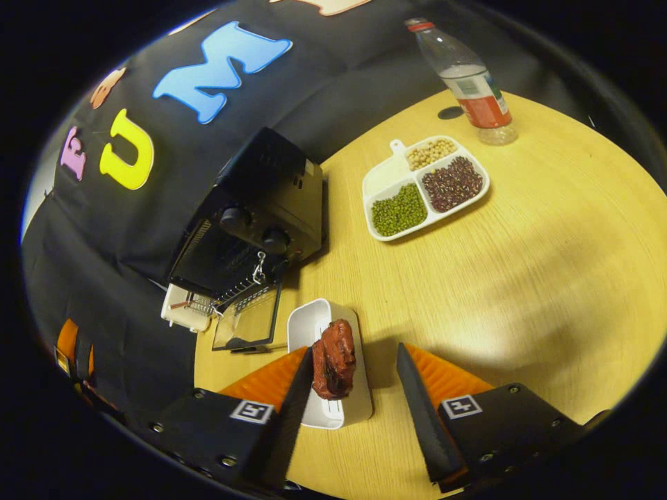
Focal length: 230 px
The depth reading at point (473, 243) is 17.6 cm.
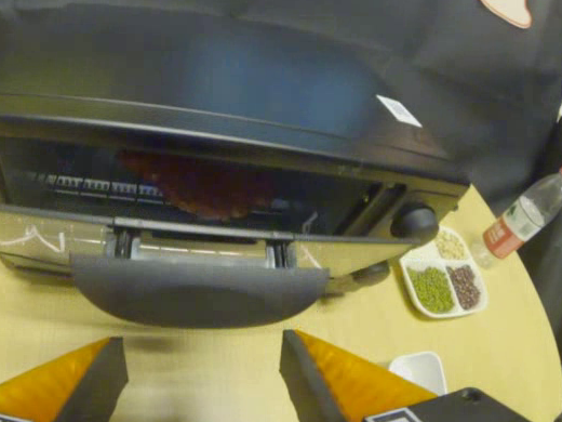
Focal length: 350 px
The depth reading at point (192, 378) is 23.9 cm.
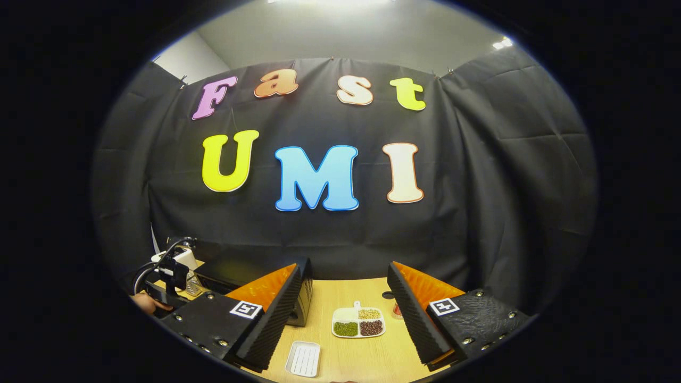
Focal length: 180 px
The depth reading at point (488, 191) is 54.4 cm.
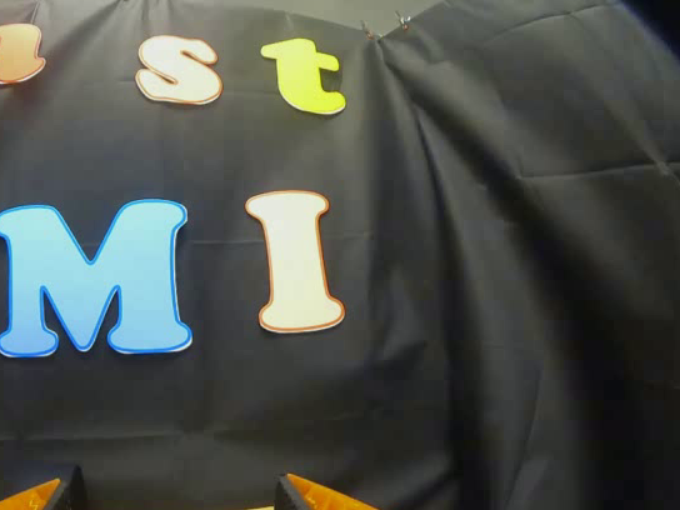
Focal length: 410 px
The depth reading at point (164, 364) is 59.5 cm.
